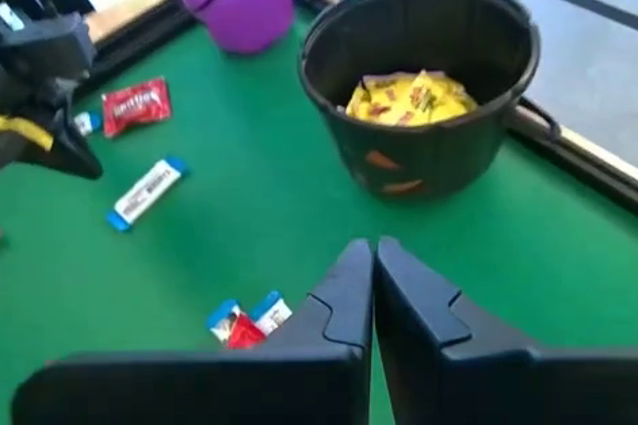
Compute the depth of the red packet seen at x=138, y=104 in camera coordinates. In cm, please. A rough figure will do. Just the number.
54
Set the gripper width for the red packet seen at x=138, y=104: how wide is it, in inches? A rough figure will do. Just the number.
3
